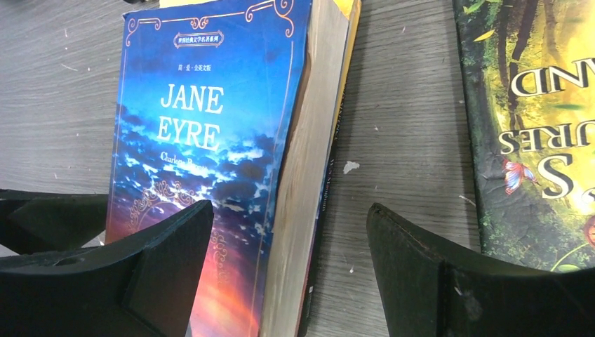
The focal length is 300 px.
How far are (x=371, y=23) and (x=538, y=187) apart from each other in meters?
0.120

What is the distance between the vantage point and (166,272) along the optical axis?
0.322ft

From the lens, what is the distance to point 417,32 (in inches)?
6.43

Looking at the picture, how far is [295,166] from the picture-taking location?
0.132 m

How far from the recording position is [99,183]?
314mm

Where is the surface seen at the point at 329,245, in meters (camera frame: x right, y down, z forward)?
(0.022, 0.046, 0.191)

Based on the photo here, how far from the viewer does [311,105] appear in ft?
0.423

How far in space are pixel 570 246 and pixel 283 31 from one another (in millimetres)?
148

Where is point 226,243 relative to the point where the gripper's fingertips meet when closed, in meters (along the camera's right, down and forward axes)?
(-0.030, 0.017, 0.000)

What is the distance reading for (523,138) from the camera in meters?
0.129

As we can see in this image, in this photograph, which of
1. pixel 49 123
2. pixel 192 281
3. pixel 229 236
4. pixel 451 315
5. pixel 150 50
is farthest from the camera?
pixel 49 123

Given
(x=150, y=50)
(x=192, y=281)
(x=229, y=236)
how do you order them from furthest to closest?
(x=150, y=50)
(x=229, y=236)
(x=192, y=281)

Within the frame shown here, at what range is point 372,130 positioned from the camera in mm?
176

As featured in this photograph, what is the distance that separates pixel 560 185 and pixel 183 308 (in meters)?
0.158

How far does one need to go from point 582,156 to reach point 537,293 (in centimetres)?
11.0

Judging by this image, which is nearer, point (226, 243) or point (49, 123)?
point (226, 243)

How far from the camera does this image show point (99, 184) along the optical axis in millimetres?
314

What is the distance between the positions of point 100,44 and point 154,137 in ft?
0.676

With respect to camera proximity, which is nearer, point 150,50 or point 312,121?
point 312,121

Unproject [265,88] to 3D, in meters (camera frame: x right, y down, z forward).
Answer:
(-0.013, -0.037, 0.134)

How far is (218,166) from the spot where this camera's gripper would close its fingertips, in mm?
40

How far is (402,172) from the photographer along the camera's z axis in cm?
16.8

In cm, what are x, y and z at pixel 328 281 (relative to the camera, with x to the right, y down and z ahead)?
(2.2, 6.9, 19.1)

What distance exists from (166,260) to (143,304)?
0.017 metres

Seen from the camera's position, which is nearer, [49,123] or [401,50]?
[401,50]

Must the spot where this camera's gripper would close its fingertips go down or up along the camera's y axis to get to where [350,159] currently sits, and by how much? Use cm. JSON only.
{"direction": "up", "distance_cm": 2.6}

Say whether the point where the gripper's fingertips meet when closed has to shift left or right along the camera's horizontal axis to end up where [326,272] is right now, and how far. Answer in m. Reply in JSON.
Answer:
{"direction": "right", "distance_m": 0.024}
